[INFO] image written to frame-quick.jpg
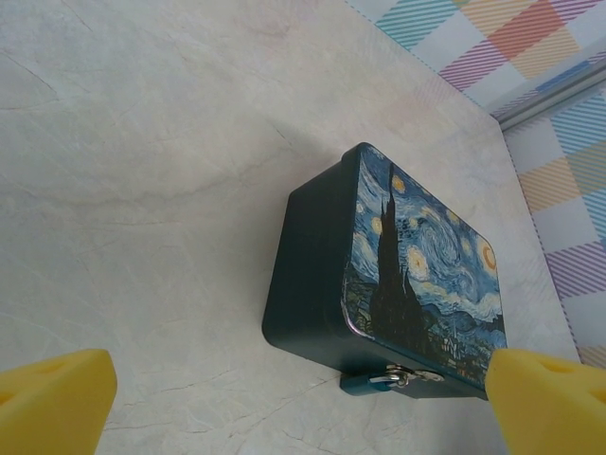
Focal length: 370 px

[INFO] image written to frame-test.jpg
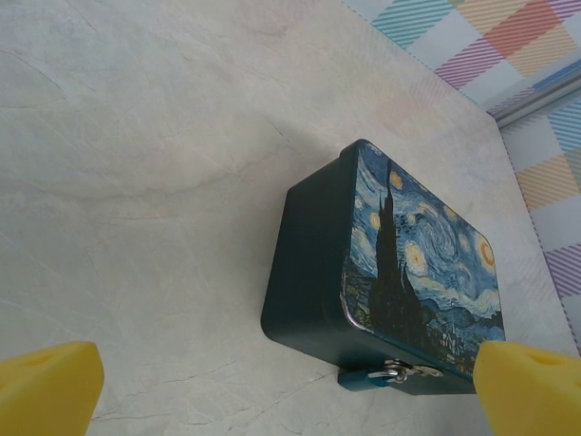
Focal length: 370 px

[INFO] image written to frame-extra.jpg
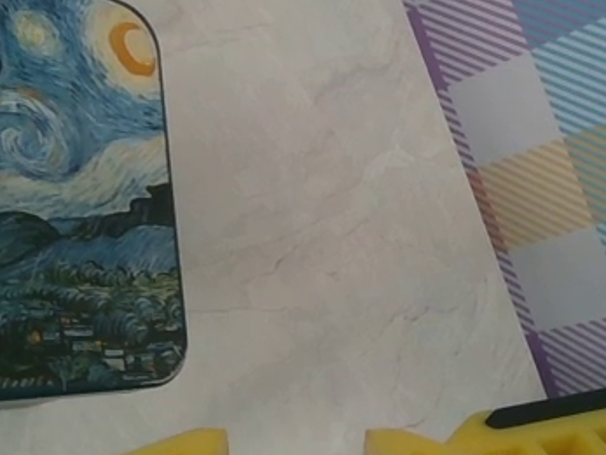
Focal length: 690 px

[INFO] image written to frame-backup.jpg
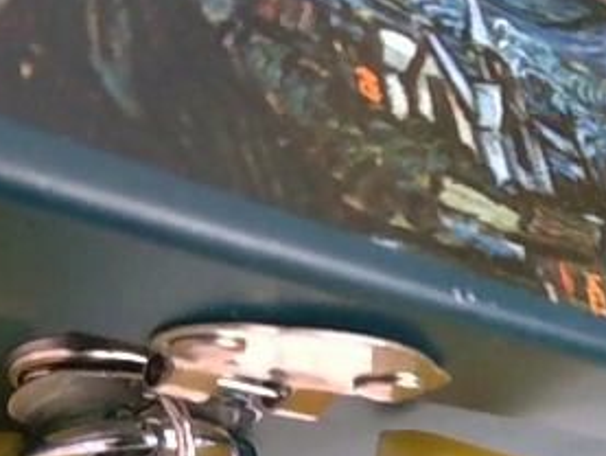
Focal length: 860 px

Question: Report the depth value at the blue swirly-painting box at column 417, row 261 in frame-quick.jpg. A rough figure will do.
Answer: Somewhere near 24 cm.

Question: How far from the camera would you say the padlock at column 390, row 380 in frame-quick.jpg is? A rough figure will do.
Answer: About 24 cm from the camera.

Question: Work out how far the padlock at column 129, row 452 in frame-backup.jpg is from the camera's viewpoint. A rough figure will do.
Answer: Somewhere near 7 cm.

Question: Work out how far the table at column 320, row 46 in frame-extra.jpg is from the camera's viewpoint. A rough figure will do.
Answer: Maybe 49 cm.

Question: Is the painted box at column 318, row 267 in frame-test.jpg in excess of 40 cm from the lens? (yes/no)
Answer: No

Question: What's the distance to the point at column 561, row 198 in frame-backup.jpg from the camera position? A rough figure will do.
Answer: The depth is 7 cm.

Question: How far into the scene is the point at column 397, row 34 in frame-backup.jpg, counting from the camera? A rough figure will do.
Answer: Maybe 7 cm.

